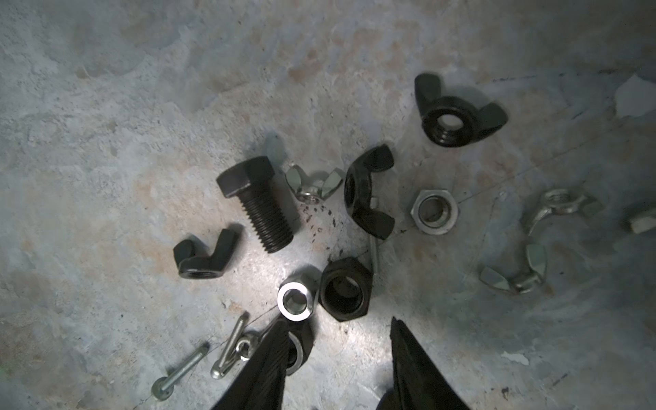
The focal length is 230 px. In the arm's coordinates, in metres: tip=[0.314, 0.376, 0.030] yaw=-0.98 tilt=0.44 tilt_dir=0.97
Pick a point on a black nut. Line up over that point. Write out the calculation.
Black nut: pixel (347, 279)
Where the gripper would land: (336, 317)
Offset right in the image ≈ 0.004 m
Offset up in the image ≈ 0.015 m
Image right, in the arm's axes = (cos(yaw), sin(yaw)) = (cos(-0.98), sin(-0.98)) = (0.557, -0.830)
Image up, in the arm's axes = (-sin(yaw), cos(yaw)) = (0.830, 0.557)
Move = offset right × image right + offset up × image up = 0.004 × (0.557, -0.830) + 0.015 × (0.830, 0.557) = (0.015, 0.005) m
Goal = tip + move = (0.314, 0.376) + (0.015, 0.005) = (0.329, 0.381) m
Distance to move = √(0.015² + 0.005²) = 0.016 m
Lined up before moving (within 0.02 m)? 0.016 < 0.02, so yes
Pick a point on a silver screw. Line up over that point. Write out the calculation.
Silver screw: pixel (162, 386)
Where the gripper would land: (336, 317)
Offset right in the image ≈ -0.101 m
Offset up in the image ≈ -0.050 m
Image right, in the arm's axes = (cos(yaw), sin(yaw)) = (cos(-0.98), sin(-0.98)) = (0.557, -0.830)
Image up, in the arm's axes = (-sin(yaw), cos(yaw)) = (0.830, 0.557)
Move = offset right × image right + offset up × image up = -0.101 × (0.557, -0.830) + (-0.050) × (0.830, 0.557) = (-0.098, 0.056) m
Goal = tip + move = (0.314, 0.376) + (-0.098, 0.056) = (0.216, 0.432) m
Distance to move = √((-0.098)² + 0.056²) = 0.113 m
Lined up before moving (within 0.02 m)? 0.113 ≥ 0.02, so no
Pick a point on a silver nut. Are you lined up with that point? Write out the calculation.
Silver nut: pixel (434, 212)
Where the gripper would land: (336, 317)
Offset right in the image ≈ 0.043 m
Offset up in the image ≈ 0.047 m
Image right, in the arm's axes = (cos(yaw), sin(yaw)) = (cos(-0.98), sin(-0.98)) = (0.557, -0.830)
Image up, in the arm's axes = (-sin(yaw), cos(yaw)) = (0.830, 0.557)
Move = offset right × image right + offset up × image up = 0.043 × (0.557, -0.830) + 0.047 × (0.830, 0.557) = (0.063, -0.010) m
Goal = tip + move = (0.314, 0.376) + (0.063, -0.010) = (0.377, 0.366) m
Distance to move = √(0.063² + (-0.010)²) = 0.064 m
Lined up (within 0.02 m)? 0.064 ≥ 0.02, so no
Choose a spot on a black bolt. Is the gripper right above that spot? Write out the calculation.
Black bolt: pixel (242, 181)
Where the gripper would land: (336, 317)
Offset right in the image ≈ -0.038 m
Offset up in the image ≈ 0.059 m
Image right, in the arm's axes = (cos(yaw), sin(yaw)) = (cos(-0.98), sin(-0.98)) = (0.557, -0.830)
Image up, in the arm's axes = (-sin(yaw), cos(yaw)) = (0.830, 0.557)
Move = offset right × image right + offset up × image up = -0.038 × (0.557, -0.830) + 0.059 × (0.830, 0.557) = (0.028, 0.064) m
Goal = tip + move = (0.314, 0.376) + (0.028, 0.064) = (0.342, 0.440) m
Distance to move = √(0.028² + 0.064²) = 0.070 m
Lined up (within 0.02 m)? 0.070 ≥ 0.02, so no
